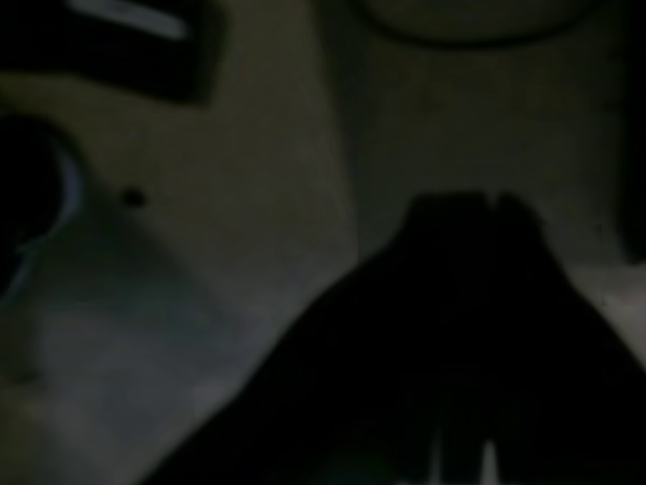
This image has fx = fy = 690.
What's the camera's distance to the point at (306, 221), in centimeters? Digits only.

69.8

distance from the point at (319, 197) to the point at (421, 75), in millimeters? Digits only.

158

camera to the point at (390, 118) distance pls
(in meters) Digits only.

0.621

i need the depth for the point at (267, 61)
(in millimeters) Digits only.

622

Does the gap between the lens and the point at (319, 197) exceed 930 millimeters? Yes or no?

no

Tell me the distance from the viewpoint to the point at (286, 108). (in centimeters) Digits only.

64.0

